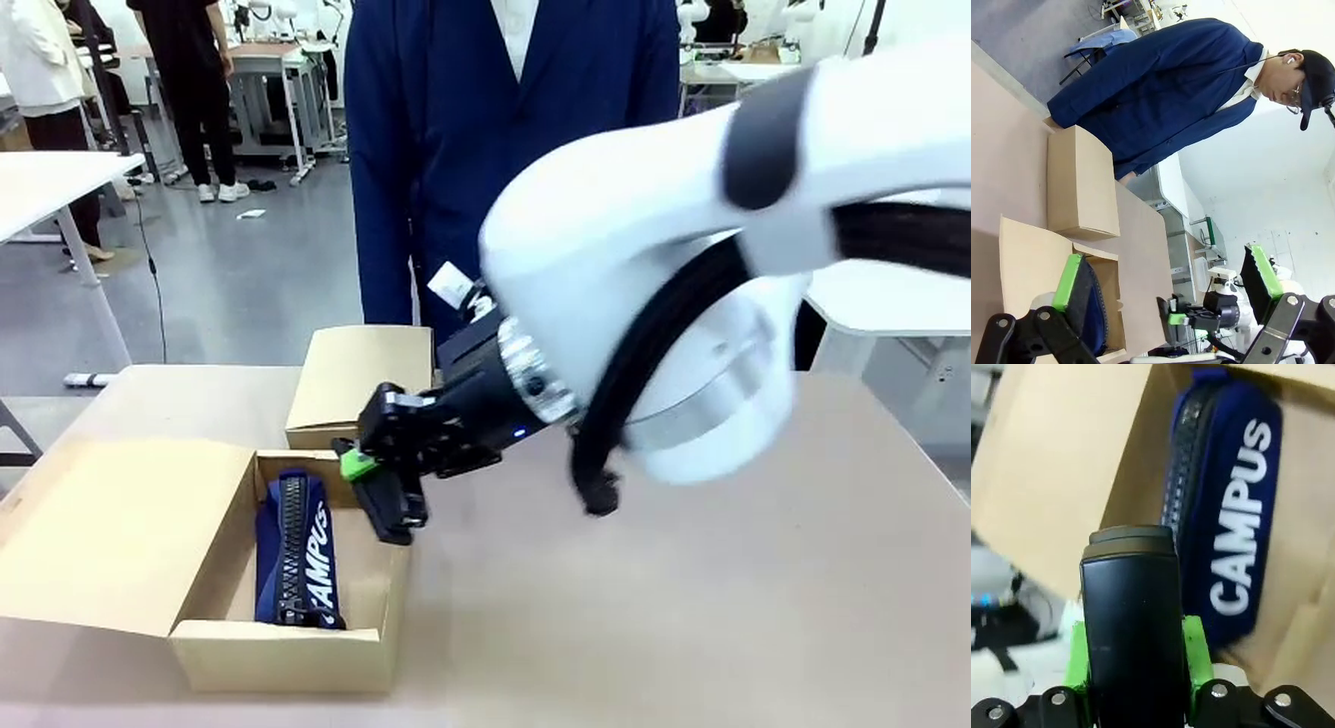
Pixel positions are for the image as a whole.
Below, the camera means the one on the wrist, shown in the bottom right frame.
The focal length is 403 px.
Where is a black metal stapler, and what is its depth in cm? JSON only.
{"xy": [1133, 592], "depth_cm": 11.2}
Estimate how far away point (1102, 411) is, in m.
0.334
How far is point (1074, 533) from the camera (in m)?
0.352
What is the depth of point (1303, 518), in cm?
29.1
